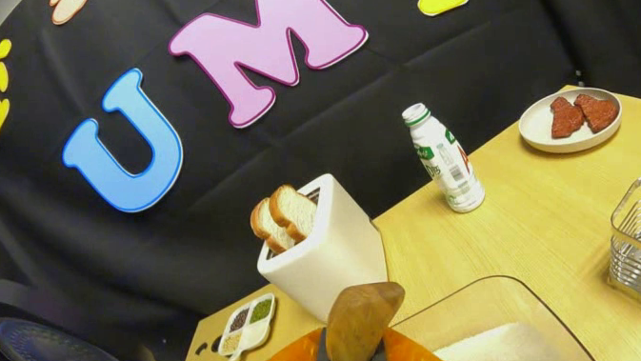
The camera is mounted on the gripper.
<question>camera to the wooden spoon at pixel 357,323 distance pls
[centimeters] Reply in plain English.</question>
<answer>10.8 cm, roughly.</answer>
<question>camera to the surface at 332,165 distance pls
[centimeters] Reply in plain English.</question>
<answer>67.1 cm, roughly.</answer>
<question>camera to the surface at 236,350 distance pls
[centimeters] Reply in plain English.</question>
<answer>47.0 cm, roughly.</answer>
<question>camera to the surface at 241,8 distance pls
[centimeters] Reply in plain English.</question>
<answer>55.4 cm, roughly.</answer>
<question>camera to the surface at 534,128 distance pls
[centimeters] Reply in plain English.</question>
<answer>47.8 cm, roughly.</answer>
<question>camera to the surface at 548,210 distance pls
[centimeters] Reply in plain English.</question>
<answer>33.3 cm, roughly.</answer>
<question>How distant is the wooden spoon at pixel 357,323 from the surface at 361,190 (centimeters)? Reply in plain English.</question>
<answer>Best guess: 59.3 cm.</answer>
